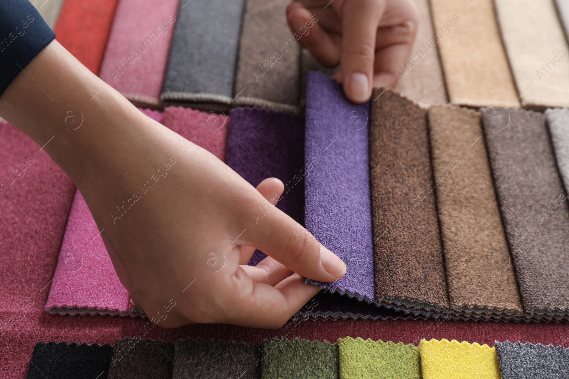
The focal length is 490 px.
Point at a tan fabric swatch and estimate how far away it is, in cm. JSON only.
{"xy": [469, 213], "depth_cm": 26.6}
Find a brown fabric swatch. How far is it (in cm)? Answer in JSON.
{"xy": [403, 204], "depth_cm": 26.3}
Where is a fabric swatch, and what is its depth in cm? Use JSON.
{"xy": [338, 182], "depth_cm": 26.3}
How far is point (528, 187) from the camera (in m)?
0.27
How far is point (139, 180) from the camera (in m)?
0.21
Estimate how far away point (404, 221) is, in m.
0.26
